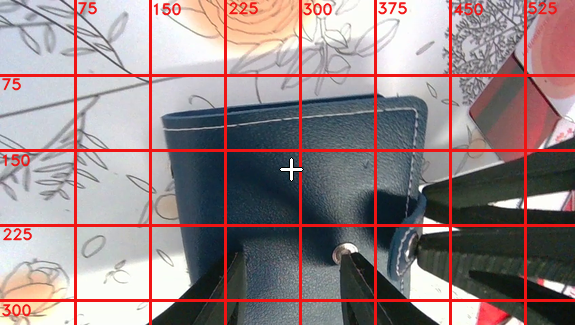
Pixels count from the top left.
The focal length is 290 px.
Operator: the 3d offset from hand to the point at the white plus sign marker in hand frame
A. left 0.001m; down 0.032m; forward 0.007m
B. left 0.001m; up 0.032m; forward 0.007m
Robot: B
